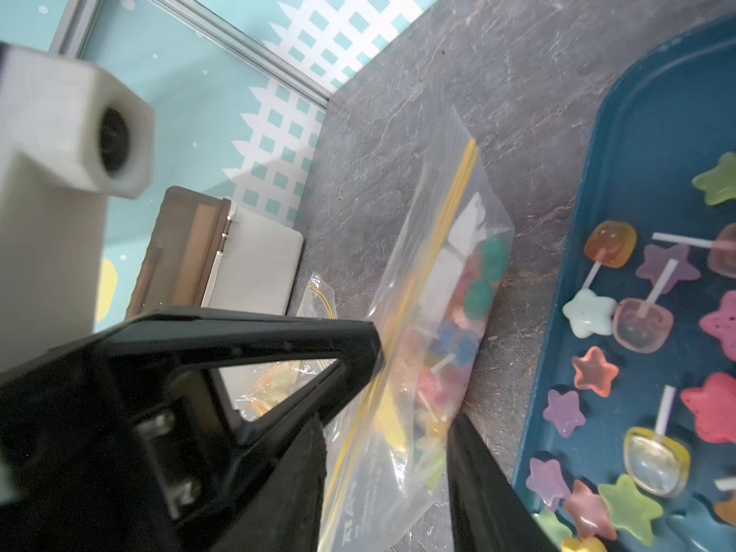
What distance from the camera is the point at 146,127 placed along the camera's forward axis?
0.114m

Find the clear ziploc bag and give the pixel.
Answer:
(436, 296)

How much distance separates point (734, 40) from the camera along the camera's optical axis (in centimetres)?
14.0

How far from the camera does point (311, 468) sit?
3.27 inches

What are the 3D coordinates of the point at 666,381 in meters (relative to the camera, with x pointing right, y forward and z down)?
(0.135, 0.133, 0.044)

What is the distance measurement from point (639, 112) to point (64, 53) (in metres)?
0.775

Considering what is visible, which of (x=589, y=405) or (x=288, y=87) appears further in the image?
(x=288, y=87)

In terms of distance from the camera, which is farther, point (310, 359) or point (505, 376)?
point (505, 376)

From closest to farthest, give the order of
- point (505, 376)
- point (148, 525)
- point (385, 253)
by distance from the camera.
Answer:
point (148, 525)
point (505, 376)
point (385, 253)

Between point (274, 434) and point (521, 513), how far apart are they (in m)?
0.080

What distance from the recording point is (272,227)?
1.774 ft

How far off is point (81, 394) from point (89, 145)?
2.44 inches

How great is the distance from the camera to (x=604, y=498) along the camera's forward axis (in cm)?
14.0

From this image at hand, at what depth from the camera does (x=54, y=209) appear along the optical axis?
9.6 centimetres

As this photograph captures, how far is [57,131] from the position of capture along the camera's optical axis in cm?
8.5

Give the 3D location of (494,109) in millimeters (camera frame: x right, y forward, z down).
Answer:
(113, 266, -138)

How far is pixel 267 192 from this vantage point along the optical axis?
726mm

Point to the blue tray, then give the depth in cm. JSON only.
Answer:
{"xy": [665, 119], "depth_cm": 15.6}

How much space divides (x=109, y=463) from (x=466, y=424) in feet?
0.320
